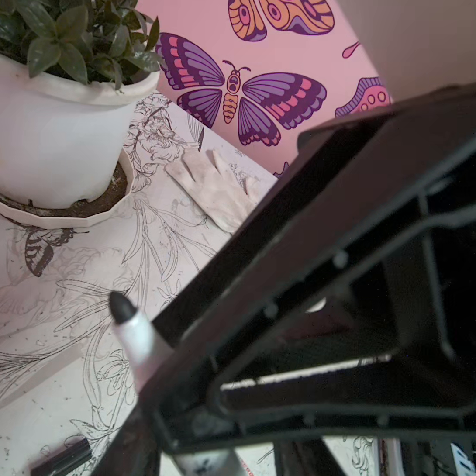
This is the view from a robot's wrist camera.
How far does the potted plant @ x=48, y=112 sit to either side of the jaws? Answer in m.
0.12 metres to the left

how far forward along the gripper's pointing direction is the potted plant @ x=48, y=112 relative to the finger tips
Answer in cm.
approximately 17 centimetres

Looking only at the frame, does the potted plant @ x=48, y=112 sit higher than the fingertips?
yes

